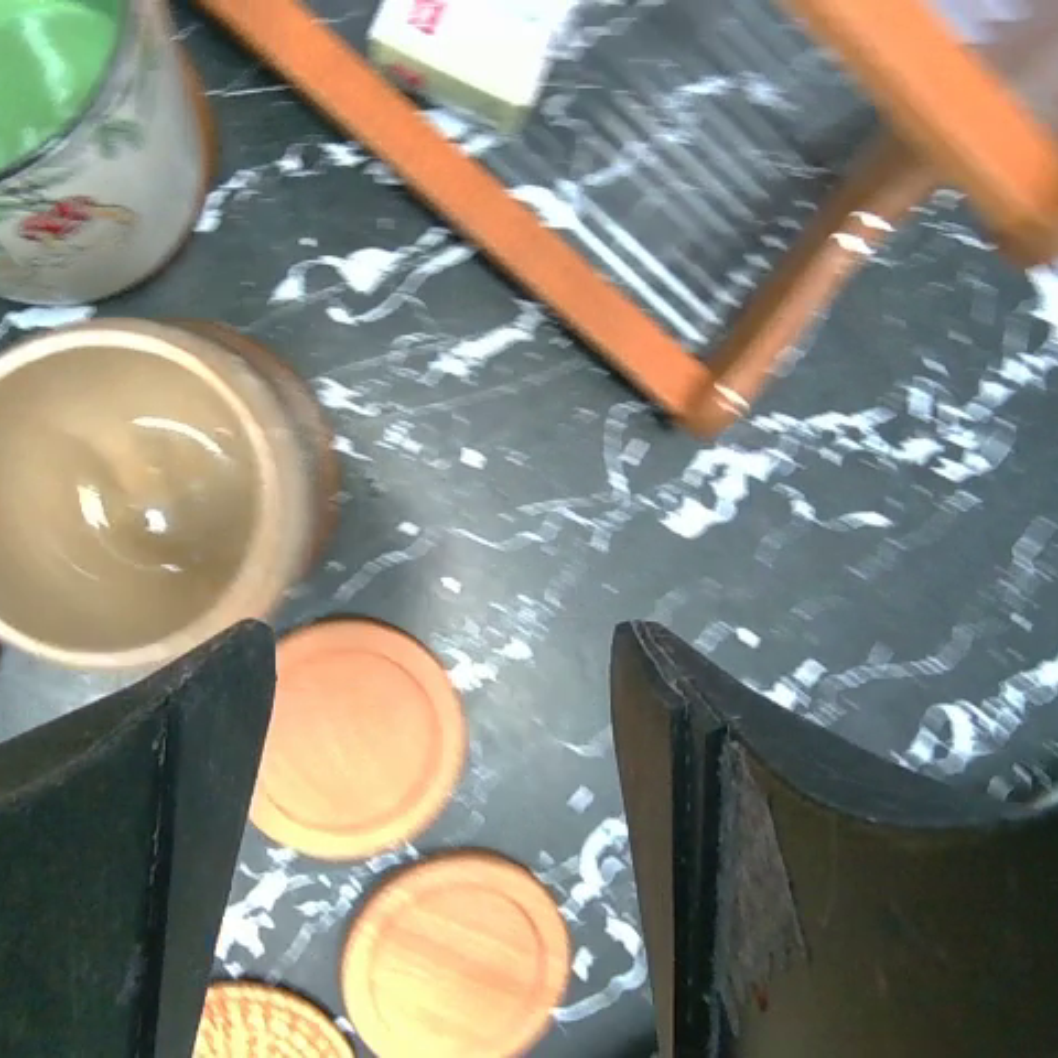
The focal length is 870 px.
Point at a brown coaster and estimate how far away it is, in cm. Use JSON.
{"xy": [366, 739], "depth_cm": 32.4}
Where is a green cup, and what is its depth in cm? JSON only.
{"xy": [25, 115], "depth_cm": 27.6}
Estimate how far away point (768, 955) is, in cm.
7.4
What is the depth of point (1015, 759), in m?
0.39
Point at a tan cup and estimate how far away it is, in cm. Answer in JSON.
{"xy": [122, 505], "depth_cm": 30.0}
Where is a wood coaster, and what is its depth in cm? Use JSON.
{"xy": [455, 964], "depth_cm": 33.6}
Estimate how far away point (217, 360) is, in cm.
22.7
